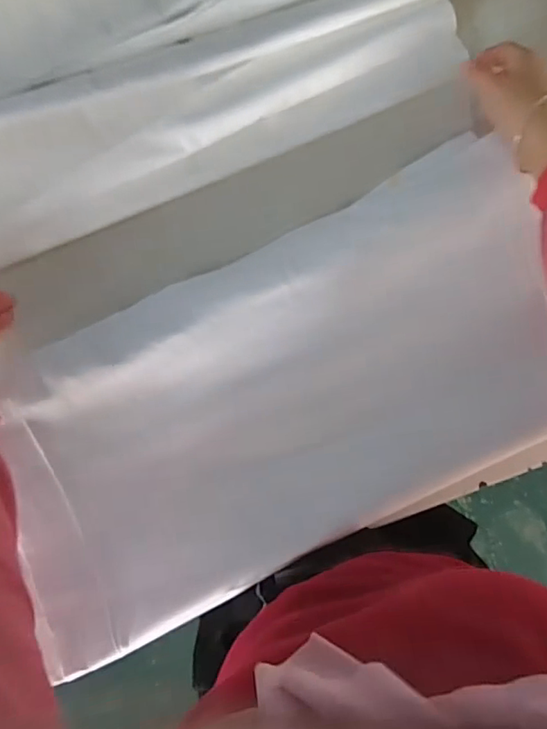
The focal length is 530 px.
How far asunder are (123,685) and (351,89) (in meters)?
0.572

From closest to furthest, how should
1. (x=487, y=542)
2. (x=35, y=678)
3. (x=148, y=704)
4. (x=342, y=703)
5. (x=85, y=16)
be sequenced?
(x=342, y=703), (x=35, y=678), (x=148, y=704), (x=85, y=16), (x=487, y=542)

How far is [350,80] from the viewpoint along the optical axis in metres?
0.507

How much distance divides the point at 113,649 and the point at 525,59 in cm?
59.0

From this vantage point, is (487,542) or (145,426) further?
(487,542)

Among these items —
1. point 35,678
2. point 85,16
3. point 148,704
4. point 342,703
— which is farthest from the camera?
point 85,16

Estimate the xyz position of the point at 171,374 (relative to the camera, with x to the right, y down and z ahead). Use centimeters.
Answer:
(-9.1, 1.2, 47.3)

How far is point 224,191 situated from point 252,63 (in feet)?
0.368

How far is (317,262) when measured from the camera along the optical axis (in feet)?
1.617

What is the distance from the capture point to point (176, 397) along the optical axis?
474mm

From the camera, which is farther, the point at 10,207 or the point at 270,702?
the point at 10,207

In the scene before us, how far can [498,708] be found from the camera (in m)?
0.196

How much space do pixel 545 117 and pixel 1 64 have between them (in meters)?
0.456

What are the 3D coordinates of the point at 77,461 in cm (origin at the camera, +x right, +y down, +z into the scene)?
(-17.0, 8.7, 45.7)

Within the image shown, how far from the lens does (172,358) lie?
1.552 feet

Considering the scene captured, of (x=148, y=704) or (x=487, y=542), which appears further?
(x=487, y=542)

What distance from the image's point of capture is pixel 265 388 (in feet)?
1.638

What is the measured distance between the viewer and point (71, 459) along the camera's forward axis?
0.457 metres

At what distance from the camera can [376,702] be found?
0.214m

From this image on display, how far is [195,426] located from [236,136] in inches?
10.89

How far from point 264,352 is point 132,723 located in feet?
1.110

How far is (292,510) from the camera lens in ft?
1.611

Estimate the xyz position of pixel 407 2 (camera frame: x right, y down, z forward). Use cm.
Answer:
(11.9, -31.8, 48.9)
